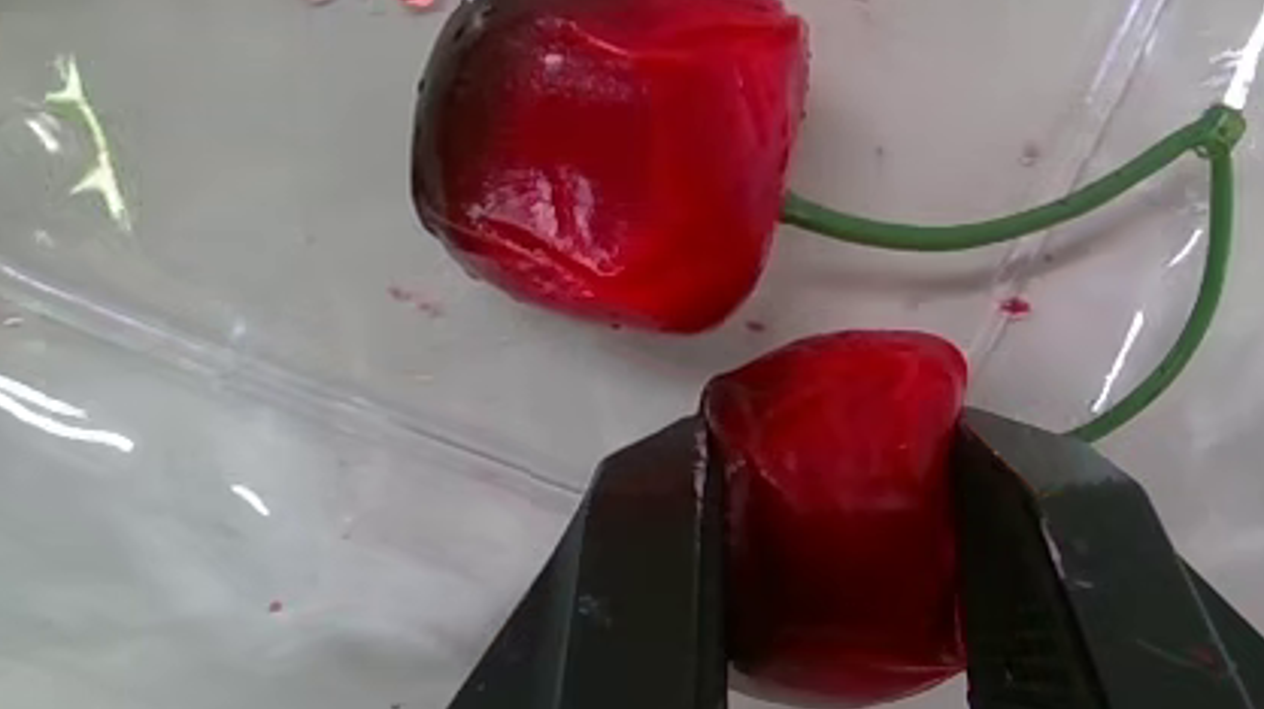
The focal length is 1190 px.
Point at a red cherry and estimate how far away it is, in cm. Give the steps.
Pixel: (613, 92)
Edge pixels: (424, 87), (784, 171)
Span in pixels = sqrt((784 - 424)^2 + (171 - 87)^2) = 370 px
Physical span ≈ 2.9 cm
Depth = focal length * physical span / span in pixels = 1190 * 2.9 / 370 = 9.3 cm
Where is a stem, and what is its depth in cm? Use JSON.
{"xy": [1213, 137], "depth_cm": 12.3}
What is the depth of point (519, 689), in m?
0.068
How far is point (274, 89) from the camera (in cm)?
11.7
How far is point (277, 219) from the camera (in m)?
0.121
